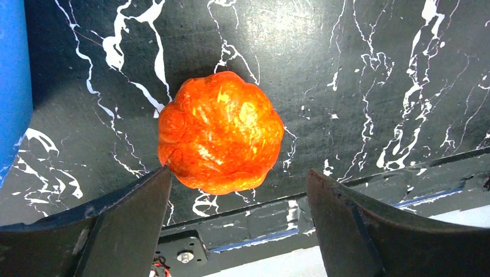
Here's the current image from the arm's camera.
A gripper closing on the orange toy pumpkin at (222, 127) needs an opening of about 7.2cm.
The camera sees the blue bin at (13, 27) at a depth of 11.4cm.
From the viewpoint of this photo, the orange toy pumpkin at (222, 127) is 13.8cm away.
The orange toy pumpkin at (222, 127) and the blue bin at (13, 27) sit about 10.8cm from each other.
